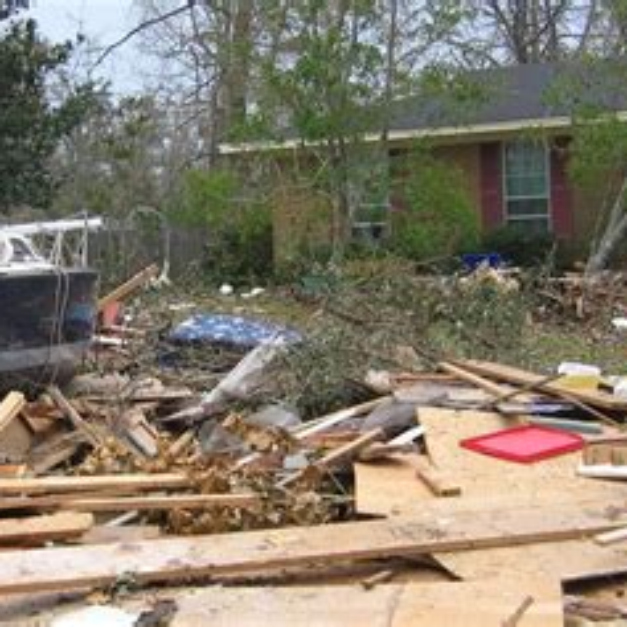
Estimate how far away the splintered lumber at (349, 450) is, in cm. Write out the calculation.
Endpoints: (316, 465), (384, 430)
Real size ≈ 41.1 cm
Apparent size = √((384 - 316)² + (465 - 430)²) = 76 px
Focal length ≈ 1310 px
Distance from the camera = focal length · real size / apparent size = 1310 · 41.1 / 76 = 708.4 cm
